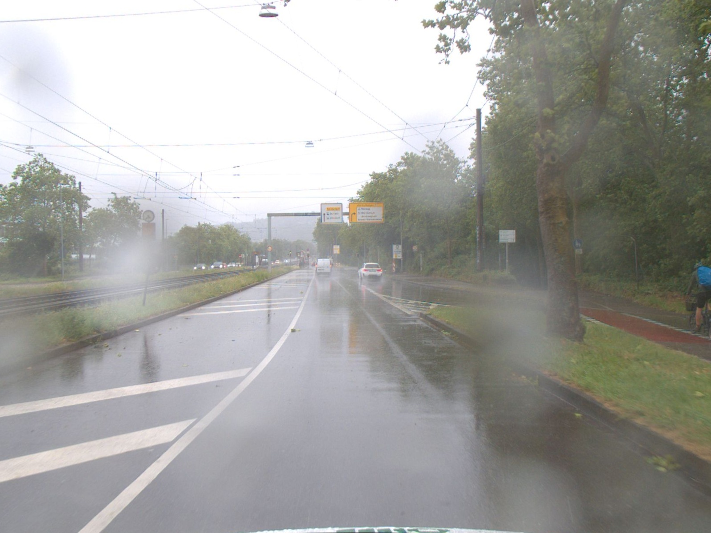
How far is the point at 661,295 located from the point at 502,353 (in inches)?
861

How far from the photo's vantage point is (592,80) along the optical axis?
12.0 metres

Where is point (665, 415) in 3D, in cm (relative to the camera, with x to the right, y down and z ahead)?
(276, 126, 639)

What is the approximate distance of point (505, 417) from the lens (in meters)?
7.21

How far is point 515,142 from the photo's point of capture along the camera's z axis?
52838mm

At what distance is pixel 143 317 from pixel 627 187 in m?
31.9

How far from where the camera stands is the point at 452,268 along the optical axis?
60789mm

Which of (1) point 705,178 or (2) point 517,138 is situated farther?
(2) point 517,138

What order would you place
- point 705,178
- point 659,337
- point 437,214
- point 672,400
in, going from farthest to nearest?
1. point 437,214
2. point 705,178
3. point 659,337
4. point 672,400

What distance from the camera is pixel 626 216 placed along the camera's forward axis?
33491 mm

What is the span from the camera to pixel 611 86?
1151 cm

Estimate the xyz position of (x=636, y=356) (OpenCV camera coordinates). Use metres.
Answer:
(4.27, 1.31, 10.90)

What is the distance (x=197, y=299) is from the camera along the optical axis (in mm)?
25328

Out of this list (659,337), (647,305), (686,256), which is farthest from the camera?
(686,256)

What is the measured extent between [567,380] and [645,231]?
97.9 feet

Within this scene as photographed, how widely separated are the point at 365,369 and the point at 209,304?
4941 cm

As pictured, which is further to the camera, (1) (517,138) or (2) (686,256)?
(1) (517,138)

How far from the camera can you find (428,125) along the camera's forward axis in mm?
72280

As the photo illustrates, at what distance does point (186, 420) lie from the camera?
6.99 meters

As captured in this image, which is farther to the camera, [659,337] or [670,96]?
[670,96]

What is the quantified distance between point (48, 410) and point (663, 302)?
82.6 feet

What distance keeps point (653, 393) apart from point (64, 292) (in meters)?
33.0

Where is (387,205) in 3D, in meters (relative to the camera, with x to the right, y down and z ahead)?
(3.31, -6.02, 73.85)
